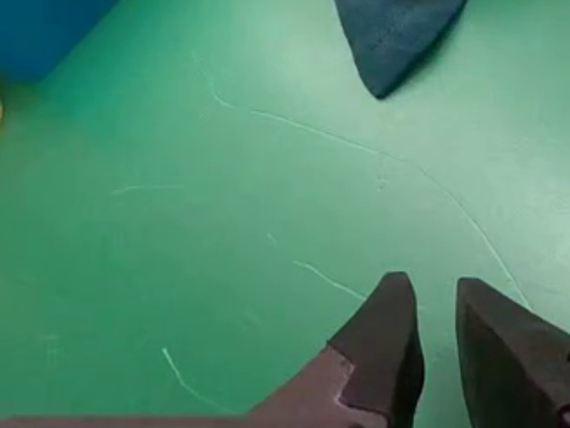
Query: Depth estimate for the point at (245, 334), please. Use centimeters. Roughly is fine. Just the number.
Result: 16
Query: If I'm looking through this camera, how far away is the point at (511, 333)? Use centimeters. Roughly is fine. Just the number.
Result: 7
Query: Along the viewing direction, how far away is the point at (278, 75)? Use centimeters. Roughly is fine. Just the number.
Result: 20
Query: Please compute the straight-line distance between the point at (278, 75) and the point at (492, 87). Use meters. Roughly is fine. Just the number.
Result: 0.08
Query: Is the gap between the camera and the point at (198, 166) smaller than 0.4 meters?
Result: yes
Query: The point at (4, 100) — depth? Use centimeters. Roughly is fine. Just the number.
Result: 33
